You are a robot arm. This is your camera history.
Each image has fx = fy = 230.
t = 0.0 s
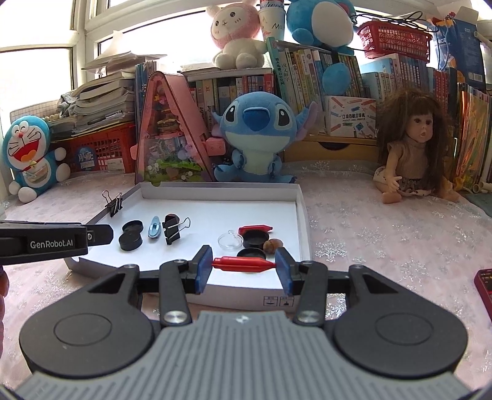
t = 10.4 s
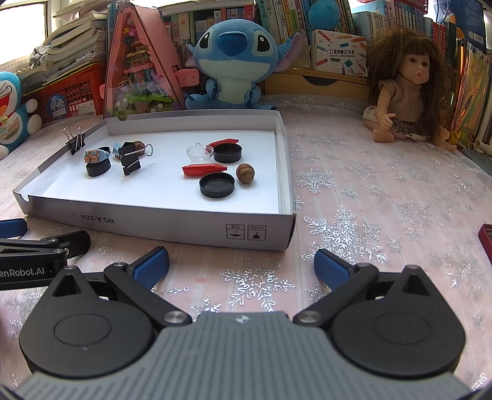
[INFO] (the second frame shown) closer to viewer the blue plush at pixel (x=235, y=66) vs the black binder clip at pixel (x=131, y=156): the black binder clip
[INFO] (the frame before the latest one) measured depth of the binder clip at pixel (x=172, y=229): 288mm
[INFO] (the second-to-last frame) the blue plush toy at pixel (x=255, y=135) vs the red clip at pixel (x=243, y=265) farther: the blue plush toy
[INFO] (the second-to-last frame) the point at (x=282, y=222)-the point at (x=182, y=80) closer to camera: the point at (x=282, y=222)
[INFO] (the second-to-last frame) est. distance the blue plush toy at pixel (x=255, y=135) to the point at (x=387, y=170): 274mm
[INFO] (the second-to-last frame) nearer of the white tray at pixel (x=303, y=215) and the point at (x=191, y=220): the white tray at pixel (x=303, y=215)
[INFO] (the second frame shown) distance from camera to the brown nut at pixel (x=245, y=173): 218mm
